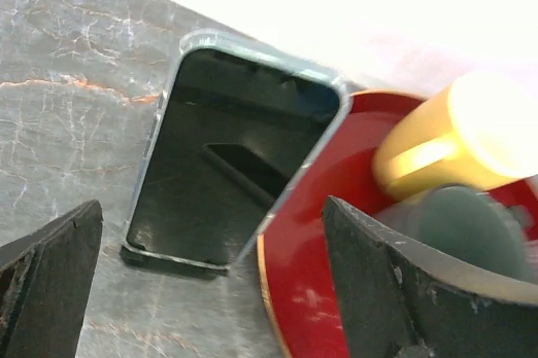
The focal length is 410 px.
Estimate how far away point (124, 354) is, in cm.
25.3
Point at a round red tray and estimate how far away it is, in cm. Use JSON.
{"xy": [296, 277], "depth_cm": 29.9}
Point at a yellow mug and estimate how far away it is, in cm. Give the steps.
Location: (472, 136)
Edges: (451, 85), (462, 183)
Apparent span = sqrt((462 - 451)**2 + (183 - 85)**2) = 99 px
Actual span ~ 6.7 cm
Depth = focal length * actual span / apparent span = 410 * 6.7 / 99 = 27.7 cm
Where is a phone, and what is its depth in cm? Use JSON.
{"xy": [247, 110], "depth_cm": 16.9}
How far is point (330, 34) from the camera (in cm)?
39.5
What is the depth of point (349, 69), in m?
0.417
